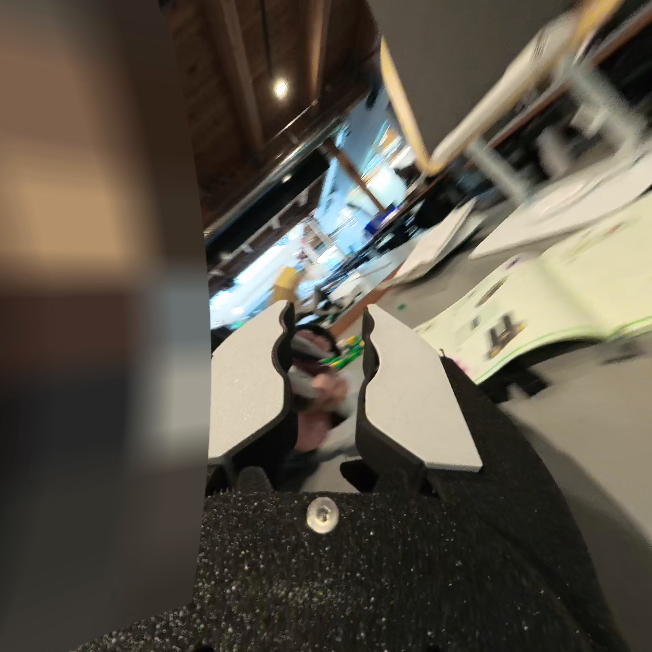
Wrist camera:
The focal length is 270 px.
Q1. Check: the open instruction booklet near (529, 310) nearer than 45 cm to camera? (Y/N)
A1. Y

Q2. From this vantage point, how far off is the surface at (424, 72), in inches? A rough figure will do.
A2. 16 in

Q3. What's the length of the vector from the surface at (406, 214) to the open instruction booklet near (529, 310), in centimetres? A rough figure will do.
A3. 360 cm

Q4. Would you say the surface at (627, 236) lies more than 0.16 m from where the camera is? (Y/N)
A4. Y

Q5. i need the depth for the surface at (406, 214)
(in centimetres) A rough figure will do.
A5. 342 cm

